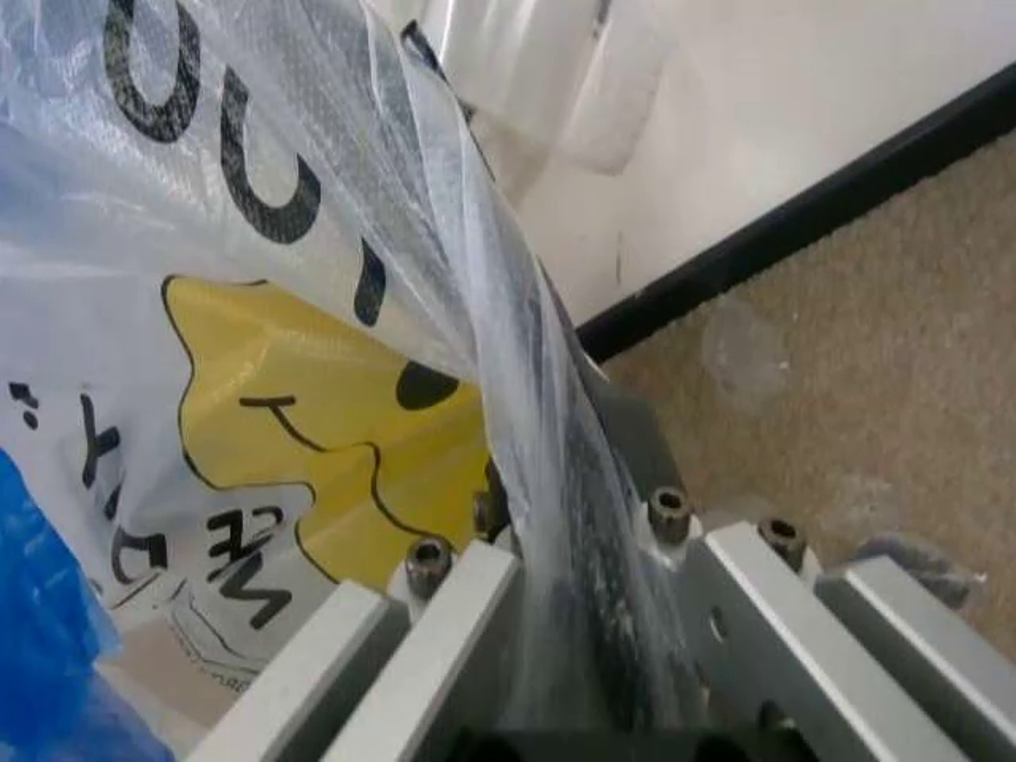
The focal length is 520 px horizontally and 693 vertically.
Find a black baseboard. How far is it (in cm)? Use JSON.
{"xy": [969, 123], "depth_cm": 41.3}
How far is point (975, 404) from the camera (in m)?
0.376
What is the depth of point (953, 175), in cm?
43.0
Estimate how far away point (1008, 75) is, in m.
0.391
